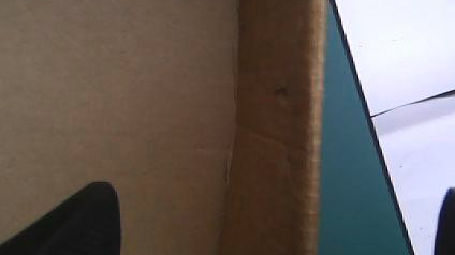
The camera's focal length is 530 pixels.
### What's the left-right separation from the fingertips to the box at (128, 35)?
Best guess: 6.3 centimetres to the left.

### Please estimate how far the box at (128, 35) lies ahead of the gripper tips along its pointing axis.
11.5 centimetres from the fingertips.

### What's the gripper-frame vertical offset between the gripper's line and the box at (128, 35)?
Go 1.2 centimetres up.

